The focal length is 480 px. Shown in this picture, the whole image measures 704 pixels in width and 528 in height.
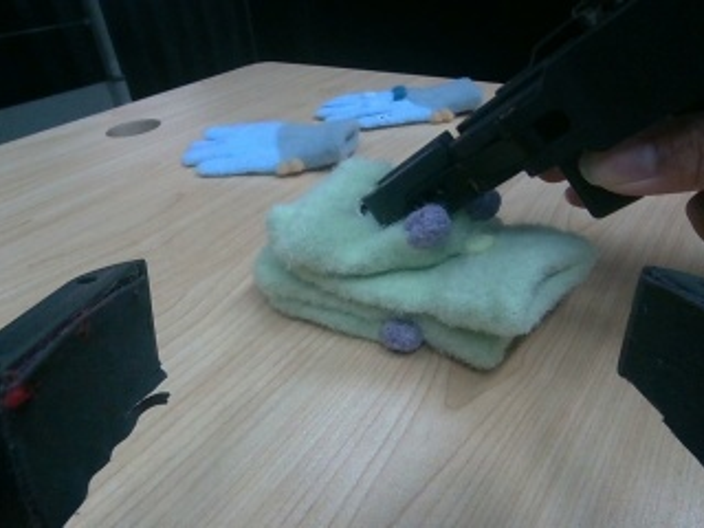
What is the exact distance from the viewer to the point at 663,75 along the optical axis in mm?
116

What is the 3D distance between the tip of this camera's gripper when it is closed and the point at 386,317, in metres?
0.067

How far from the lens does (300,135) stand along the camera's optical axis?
0.340 metres

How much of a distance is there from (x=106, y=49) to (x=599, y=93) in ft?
5.433

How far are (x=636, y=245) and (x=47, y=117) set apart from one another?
1671 mm

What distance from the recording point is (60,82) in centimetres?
141.7

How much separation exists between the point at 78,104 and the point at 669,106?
170.3cm

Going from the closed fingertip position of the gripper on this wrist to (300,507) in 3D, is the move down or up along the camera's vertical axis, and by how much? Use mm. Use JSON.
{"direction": "down", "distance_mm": 62}

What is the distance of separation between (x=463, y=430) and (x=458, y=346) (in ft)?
0.096

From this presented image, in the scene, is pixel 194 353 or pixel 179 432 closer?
pixel 179 432

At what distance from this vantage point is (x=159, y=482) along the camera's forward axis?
14.2 cm

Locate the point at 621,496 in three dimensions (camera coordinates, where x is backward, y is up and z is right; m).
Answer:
(-0.131, -0.064, 0.074)

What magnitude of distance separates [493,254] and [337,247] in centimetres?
5.6

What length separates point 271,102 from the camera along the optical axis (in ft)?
1.550

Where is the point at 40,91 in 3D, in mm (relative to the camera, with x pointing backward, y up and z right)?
(-1395, 519, -934)

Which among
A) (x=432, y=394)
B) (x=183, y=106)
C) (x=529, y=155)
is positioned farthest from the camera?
(x=183, y=106)

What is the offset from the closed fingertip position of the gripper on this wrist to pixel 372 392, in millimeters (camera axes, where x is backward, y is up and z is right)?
(-53, -38, -1)

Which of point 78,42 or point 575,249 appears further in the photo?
point 78,42

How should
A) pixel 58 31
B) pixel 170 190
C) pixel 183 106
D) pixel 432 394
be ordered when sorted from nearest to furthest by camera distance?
pixel 432 394, pixel 170 190, pixel 183 106, pixel 58 31

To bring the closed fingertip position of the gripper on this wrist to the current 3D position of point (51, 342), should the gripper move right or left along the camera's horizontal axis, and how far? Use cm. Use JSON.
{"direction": "left", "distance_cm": 4.7}

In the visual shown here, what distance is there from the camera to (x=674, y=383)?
81 millimetres

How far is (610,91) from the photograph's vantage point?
0.121 metres

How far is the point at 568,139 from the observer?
133 millimetres

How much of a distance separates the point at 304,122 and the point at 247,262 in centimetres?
21.4

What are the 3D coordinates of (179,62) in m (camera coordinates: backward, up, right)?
(-1.435, 0.615, -0.528)

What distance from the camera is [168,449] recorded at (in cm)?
15.1

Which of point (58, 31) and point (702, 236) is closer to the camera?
point (702, 236)
